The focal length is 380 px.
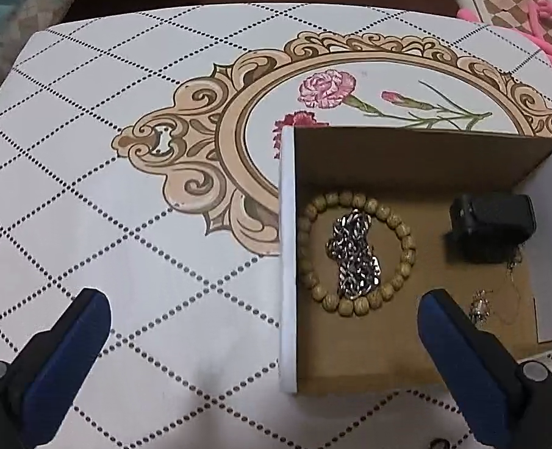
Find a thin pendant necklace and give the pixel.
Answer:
(481, 304)

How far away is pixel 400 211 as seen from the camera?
23.3cm

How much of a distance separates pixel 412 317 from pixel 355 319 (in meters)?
0.04

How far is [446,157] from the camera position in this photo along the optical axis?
19.7 centimetres

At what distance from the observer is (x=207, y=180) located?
24.1cm

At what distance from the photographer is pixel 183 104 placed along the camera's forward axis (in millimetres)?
263

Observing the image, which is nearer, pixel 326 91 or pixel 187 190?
pixel 187 190

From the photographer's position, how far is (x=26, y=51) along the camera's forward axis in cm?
28.8

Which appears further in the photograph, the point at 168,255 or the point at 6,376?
the point at 168,255

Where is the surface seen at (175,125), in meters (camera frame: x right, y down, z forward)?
(-0.073, -0.071, 0.256)

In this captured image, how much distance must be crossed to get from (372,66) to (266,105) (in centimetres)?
9.7

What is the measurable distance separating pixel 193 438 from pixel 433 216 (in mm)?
201

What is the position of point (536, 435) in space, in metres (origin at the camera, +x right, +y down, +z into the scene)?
(0.050, 0.042, 0.050)

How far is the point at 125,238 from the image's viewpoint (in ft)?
0.74

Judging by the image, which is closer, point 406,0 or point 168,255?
point 168,255

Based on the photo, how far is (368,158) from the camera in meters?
0.20

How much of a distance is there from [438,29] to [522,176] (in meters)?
0.18

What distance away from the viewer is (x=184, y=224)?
0.23 metres

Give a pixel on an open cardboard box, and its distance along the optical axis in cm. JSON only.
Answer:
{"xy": [290, 255], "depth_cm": 15.1}

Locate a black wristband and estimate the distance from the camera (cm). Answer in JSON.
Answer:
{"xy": [493, 220], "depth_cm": 17.5}

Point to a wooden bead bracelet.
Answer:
(357, 252)
